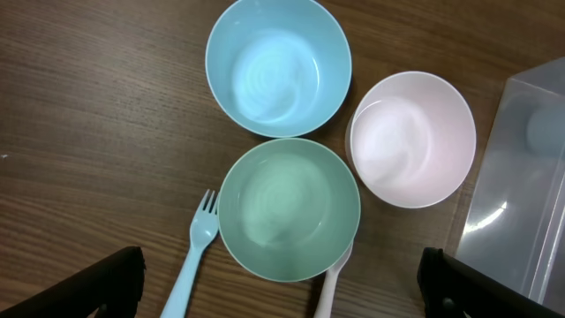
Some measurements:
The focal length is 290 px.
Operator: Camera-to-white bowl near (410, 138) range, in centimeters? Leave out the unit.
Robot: 29.5
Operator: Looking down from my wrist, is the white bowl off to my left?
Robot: No.
